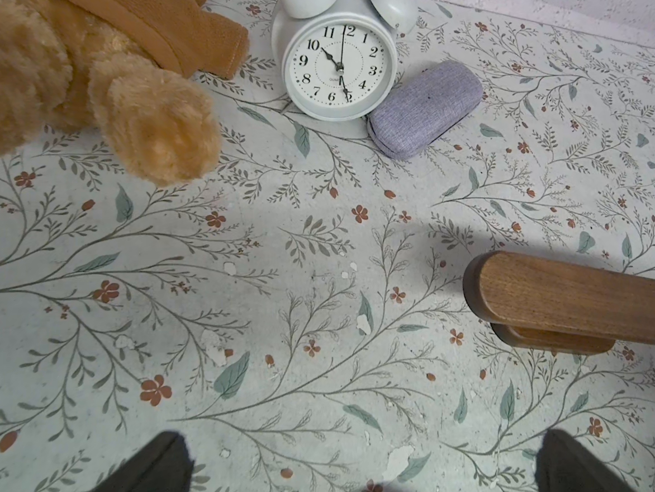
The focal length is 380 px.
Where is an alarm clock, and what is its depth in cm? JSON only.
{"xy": [343, 11], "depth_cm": 27.9}
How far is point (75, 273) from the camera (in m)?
0.262
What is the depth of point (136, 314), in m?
0.263
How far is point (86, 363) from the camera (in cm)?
24.5
